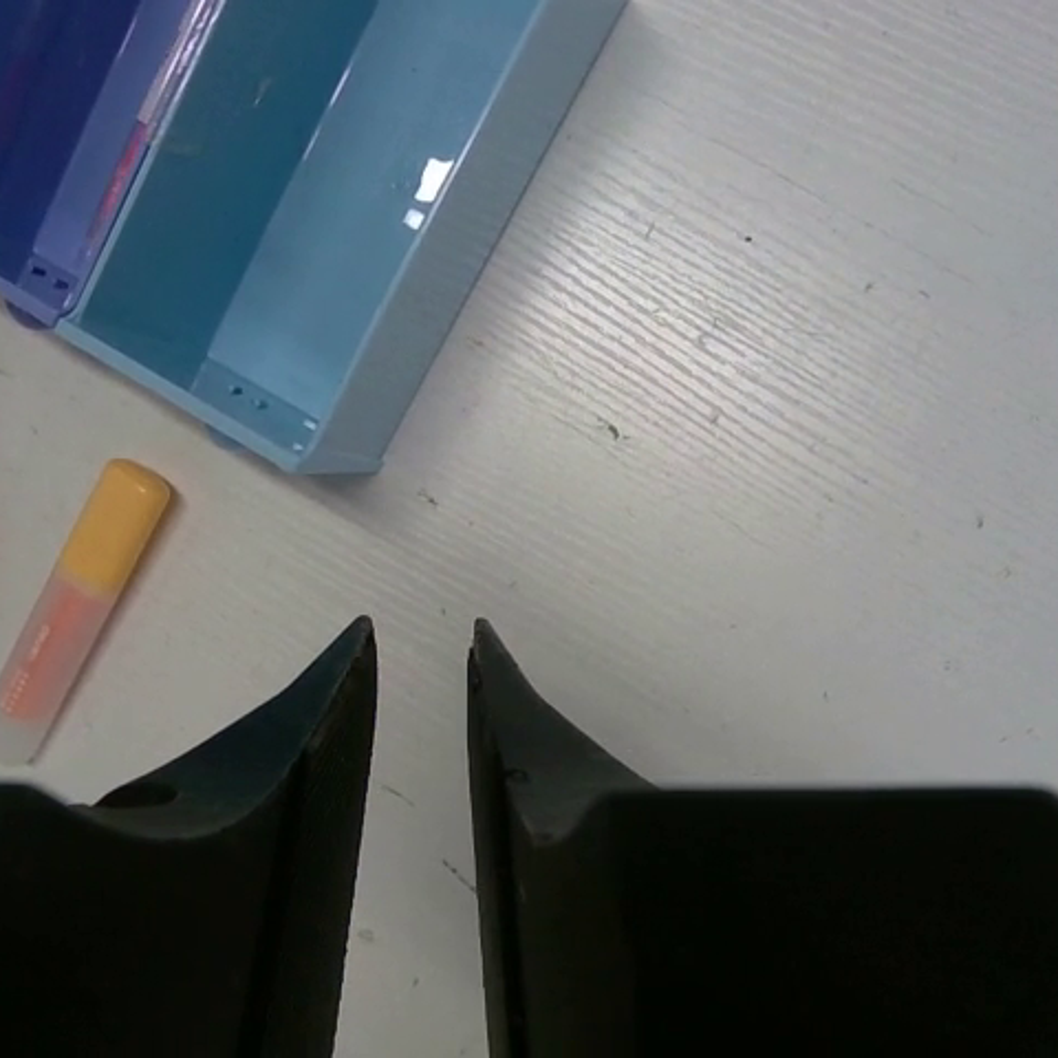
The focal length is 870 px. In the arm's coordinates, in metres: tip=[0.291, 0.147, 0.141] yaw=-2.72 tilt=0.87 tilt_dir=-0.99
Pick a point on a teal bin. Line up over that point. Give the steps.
Teal bin: pixel (303, 243)
Going straight down, the gripper lands at: (511, 580)
Offset right in the picture ≈ -0.067 m
Offset up in the picture ≈ 0.107 m
Picture right, in the arm's axes = (cos(yaw), sin(yaw)) = (cos(-2.72), sin(-2.72)) = (-0.912, -0.409)
Picture up, in the arm's axes = (-sin(yaw), cos(yaw)) = (0.409, -0.912)
Move = offset right × picture right + offset up × picture up = -0.067 × (-0.912, -0.409) + 0.107 × (0.409, -0.912) = (0.105, -0.070) m
Goal = tip + move = (0.291, 0.147) + (0.105, -0.070) = (0.396, 0.077) m
Length of the move = √(0.105² + (-0.070)²) = 0.126 m
Lined up to begin with (within 0.02 m)? 0.126 ≥ 0.02, so no
